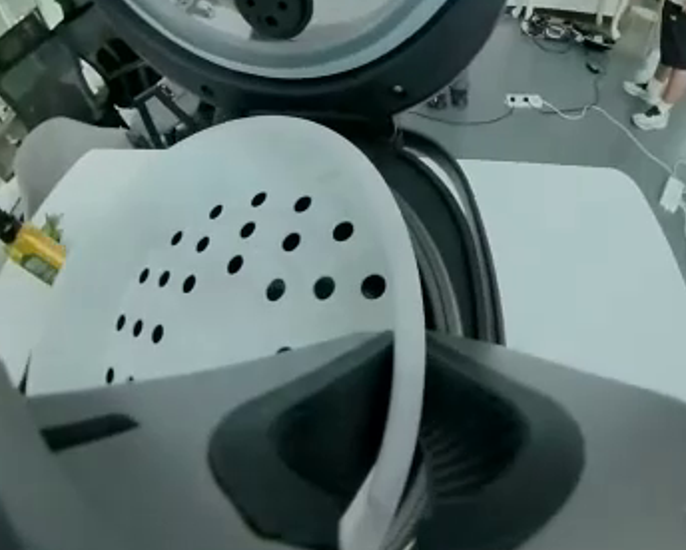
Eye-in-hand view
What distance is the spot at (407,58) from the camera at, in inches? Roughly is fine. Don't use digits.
Five inches
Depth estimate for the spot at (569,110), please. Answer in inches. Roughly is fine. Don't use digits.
Fifty inches
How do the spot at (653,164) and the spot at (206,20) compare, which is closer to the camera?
The spot at (206,20)
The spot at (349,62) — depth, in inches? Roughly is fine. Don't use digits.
Five inches
